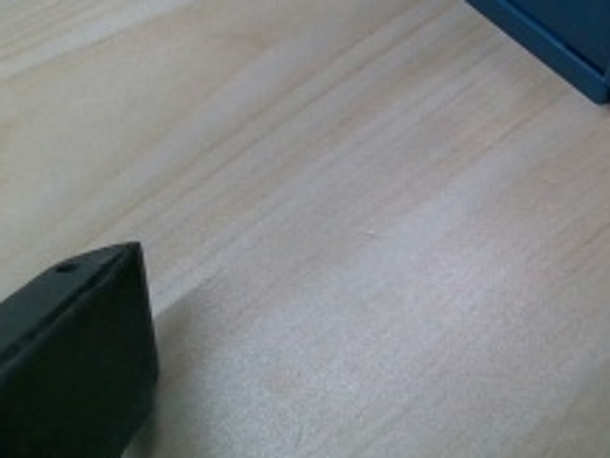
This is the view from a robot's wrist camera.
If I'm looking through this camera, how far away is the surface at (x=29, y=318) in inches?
Around 2.8 inches.
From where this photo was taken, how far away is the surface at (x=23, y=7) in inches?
Around 5.6 inches.
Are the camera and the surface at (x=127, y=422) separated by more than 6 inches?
No.
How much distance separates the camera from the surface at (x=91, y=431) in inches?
The depth is 3.0 inches.
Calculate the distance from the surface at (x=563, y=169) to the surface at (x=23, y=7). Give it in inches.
Just about 4.8 inches.
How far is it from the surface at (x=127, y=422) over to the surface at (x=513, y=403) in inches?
2.2 inches
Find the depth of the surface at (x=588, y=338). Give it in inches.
Close to 3.7 inches.
